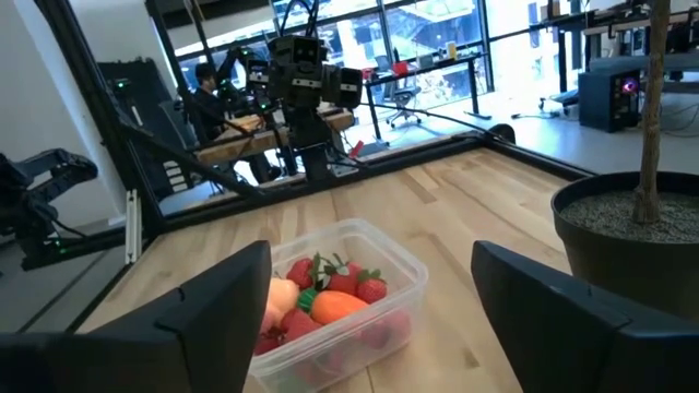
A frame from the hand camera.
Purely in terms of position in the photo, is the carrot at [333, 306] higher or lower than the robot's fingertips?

lower

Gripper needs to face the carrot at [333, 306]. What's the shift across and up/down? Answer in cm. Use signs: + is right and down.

-2.5, +15.3

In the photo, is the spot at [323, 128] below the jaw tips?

no

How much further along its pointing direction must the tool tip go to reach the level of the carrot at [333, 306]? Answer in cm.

17.4

